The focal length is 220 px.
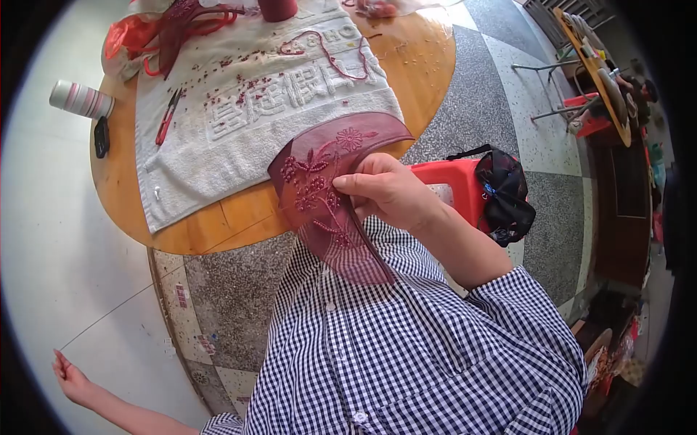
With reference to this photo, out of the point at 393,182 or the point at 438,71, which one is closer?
the point at 393,182

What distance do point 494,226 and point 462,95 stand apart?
90.5 cm

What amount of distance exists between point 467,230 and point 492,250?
6.1cm

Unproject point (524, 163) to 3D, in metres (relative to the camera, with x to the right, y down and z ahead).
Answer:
(1.149, -0.345, 1.009)

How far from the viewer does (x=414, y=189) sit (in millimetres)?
201

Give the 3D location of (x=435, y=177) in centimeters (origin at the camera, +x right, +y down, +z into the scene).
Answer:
(32.8, -14.2, 71.1)

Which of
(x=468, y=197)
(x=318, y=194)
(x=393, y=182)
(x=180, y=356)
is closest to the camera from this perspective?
(x=393, y=182)

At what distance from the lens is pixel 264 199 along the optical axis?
279mm

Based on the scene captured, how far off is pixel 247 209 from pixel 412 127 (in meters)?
0.251

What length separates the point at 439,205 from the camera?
21.1 cm

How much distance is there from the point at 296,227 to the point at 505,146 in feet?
4.397

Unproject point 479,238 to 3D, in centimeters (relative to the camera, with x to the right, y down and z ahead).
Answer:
(17.0, 2.3, 23.5)

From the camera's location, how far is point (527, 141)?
0.991m

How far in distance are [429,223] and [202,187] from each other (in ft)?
0.951

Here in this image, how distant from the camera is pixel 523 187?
46.0 centimetres

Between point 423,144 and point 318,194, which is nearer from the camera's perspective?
point 318,194

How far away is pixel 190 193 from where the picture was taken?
0.871 feet

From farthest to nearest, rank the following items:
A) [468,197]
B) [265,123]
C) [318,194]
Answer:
1. [468,197]
2. [265,123]
3. [318,194]

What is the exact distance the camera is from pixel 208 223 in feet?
0.913

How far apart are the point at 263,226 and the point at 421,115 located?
269 mm

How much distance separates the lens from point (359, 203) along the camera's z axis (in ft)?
0.808

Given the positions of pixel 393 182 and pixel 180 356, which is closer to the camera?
pixel 393 182

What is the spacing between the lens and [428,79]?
0.276m
